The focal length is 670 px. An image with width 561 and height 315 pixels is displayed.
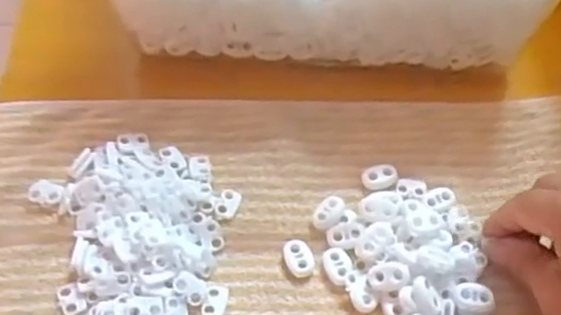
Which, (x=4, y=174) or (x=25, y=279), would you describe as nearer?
(x=25, y=279)

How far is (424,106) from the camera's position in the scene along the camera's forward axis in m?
0.438

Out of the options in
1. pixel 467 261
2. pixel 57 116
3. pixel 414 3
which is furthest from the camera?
pixel 57 116

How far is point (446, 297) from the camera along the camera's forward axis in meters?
0.359

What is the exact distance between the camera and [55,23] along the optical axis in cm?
49.4

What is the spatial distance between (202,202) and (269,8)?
0.399ft

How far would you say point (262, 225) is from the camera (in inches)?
15.45

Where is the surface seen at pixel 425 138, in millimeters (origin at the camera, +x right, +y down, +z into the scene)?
(92, -12, 425)

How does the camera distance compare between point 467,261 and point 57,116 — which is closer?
point 467,261

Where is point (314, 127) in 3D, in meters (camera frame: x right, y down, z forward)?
(0.022, -0.019, 0.433)

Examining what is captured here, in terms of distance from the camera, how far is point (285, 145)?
0.426 m

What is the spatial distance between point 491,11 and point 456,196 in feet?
0.366

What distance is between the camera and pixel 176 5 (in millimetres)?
409

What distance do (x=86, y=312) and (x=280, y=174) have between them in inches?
5.32

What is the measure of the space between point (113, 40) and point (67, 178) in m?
0.136

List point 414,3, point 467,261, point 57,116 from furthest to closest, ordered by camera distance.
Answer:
point 57,116, point 414,3, point 467,261

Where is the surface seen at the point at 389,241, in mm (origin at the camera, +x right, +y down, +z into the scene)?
(59, 46, 360)

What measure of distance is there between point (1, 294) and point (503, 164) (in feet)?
0.982

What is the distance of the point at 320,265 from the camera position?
374 millimetres

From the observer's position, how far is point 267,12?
1.360 ft

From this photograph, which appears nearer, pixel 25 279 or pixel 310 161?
pixel 25 279

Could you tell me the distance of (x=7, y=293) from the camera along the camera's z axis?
36.9 cm

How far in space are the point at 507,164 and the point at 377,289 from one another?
12.6cm
